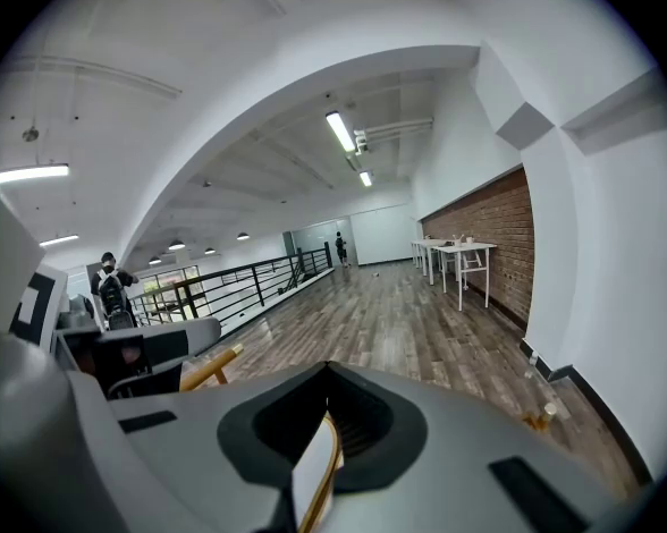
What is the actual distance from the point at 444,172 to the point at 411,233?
2663 millimetres

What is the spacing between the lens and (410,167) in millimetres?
4322

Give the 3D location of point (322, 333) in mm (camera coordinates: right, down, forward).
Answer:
(-129, 814, 1973)

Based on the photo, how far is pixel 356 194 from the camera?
500.9 cm

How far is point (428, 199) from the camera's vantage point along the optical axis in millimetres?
3586

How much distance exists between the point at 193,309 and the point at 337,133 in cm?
338.3

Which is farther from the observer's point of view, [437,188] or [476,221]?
[437,188]

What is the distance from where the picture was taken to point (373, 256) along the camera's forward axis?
517.4 centimetres

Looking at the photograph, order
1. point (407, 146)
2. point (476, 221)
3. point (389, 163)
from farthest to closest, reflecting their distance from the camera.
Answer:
point (389, 163) > point (407, 146) > point (476, 221)

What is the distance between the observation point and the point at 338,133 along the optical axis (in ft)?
7.869

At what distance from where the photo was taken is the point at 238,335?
2.279 metres

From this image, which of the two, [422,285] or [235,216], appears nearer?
[422,285]

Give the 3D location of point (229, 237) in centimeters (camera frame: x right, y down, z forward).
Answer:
(-314.2, -91.9, 473.2)

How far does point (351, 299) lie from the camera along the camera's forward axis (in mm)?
2997

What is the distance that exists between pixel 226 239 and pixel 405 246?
5.467m

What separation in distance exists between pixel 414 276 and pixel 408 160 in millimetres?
2992

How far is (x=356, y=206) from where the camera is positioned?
5.052 m

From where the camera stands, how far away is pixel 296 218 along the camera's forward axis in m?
5.165

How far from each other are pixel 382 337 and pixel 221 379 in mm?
1611

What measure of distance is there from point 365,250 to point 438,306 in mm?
3342

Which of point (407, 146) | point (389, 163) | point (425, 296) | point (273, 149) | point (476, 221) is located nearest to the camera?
point (476, 221)

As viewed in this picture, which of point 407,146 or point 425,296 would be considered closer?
point 425,296

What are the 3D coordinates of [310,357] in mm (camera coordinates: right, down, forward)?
(-224, 885, 1523)
